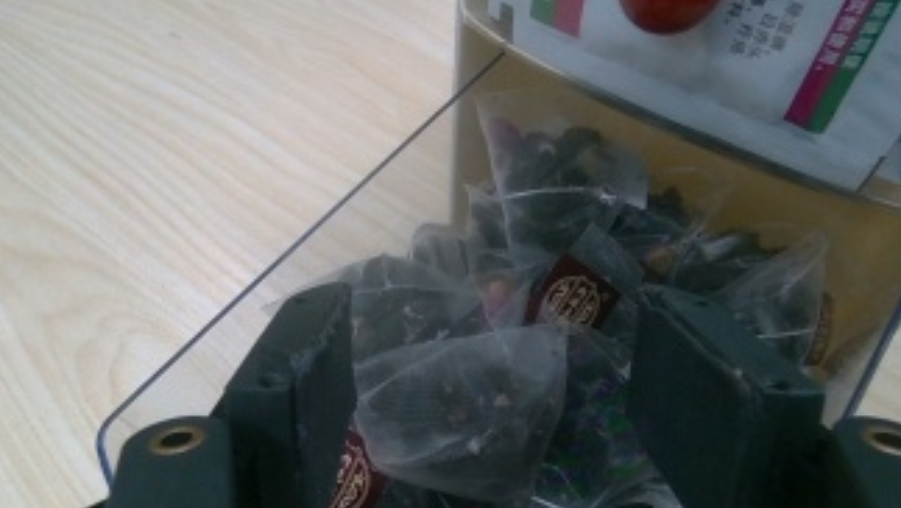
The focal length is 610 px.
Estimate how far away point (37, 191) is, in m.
0.27
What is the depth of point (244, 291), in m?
0.22
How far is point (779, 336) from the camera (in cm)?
15.1
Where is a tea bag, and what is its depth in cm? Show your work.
Position in the image: (461, 411)
Endpoints: (455, 497), (465, 335)
Apparent size = √((465 - 455)² + (497 - 335)²) = 162 px
Real size ≈ 3.4 cm
Depth = focal length · real size / apparent size = 610 · 3.4 / 162 = 12.8 cm
